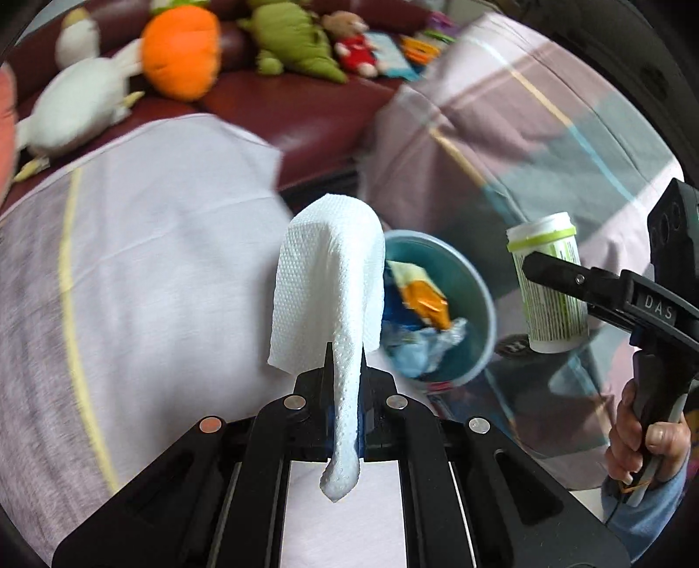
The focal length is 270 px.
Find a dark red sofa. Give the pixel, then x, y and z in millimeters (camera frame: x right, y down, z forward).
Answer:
[306,109], at (-82, -407, 528)

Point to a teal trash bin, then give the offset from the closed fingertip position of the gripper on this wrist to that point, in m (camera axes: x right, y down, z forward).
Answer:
(472, 280), offset (0.203, -0.041, 0.253)

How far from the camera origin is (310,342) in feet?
0.47

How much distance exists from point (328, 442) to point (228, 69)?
945 millimetres

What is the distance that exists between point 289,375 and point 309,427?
0.428 ft

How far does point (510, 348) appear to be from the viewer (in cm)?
39.1

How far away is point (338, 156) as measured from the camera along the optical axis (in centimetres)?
55.0

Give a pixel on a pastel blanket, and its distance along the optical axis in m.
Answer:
(524,131), 0.292 m

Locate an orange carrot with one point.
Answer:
[179, 53]

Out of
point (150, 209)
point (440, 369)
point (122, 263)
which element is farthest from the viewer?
point (440, 369)

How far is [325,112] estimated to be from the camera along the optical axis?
0.54 meters

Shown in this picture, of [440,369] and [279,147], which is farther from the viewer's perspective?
[279,147]

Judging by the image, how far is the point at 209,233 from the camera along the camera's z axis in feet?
0.77

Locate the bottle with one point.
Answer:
(555,318)

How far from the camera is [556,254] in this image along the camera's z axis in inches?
4.79

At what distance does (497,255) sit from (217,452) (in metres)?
0.42

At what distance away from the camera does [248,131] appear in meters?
0.46

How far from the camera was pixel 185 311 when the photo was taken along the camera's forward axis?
195mm

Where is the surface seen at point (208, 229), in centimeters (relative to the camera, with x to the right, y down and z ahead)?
(-13.0, -5.4, 23.6)

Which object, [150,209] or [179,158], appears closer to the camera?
[150,209]

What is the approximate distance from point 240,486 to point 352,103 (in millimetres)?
733

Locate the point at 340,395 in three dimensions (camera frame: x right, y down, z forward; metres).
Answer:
(0.000, 0.036, 0.082)

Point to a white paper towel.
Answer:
(328, 284)
